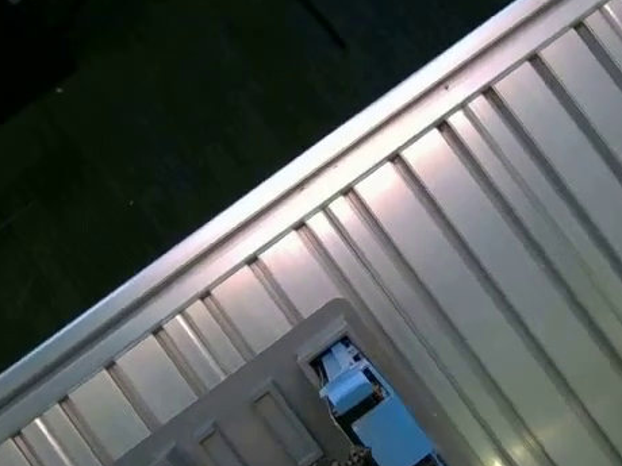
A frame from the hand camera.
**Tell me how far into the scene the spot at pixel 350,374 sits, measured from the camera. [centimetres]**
20.6 cm.

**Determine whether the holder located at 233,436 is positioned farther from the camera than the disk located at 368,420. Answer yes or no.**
Yes.

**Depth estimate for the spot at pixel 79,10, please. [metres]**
1.216 m.

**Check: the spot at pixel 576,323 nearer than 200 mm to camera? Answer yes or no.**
No.

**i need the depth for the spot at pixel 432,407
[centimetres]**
35.5 cm.

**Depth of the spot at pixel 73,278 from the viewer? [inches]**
45.9 in.

